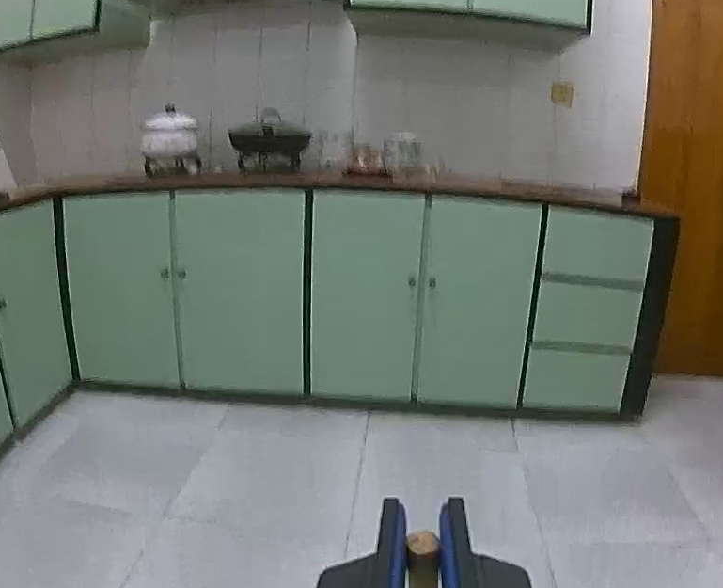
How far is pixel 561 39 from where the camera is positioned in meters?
1.83

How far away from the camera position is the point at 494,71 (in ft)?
6.99

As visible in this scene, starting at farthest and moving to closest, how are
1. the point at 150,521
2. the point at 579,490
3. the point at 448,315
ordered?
the point at 448,315
the point at 579,490
the point at 150,521

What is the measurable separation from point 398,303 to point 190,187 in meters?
0.78

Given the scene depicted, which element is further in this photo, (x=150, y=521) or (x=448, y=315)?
(x=448, y=315)

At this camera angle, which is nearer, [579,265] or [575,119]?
[579,265]

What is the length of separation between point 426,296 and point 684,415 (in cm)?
115.6

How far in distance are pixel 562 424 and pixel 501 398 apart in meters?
0.25

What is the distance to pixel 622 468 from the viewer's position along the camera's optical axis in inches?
63.72

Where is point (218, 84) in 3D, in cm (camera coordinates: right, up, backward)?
(-59.8, 87.5, -223.7)

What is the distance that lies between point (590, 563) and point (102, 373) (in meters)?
1.79

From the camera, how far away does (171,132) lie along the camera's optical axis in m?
1.98

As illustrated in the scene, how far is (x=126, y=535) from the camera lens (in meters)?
1.27

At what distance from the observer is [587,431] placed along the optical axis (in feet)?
6.08

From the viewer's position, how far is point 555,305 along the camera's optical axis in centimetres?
179.7

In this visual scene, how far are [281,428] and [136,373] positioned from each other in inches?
24.63

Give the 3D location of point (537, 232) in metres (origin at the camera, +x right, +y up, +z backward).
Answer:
(0.543, 0.200, -1.744)

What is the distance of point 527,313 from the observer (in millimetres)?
1816

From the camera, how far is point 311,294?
1.87 meters

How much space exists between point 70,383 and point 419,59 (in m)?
1.82

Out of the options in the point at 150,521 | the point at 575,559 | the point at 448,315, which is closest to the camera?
the point at 575,559

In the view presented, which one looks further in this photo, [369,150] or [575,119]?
[575,119]

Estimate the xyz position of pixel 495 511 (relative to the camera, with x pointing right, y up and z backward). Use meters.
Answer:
(0.350, -0.570, -1.420)
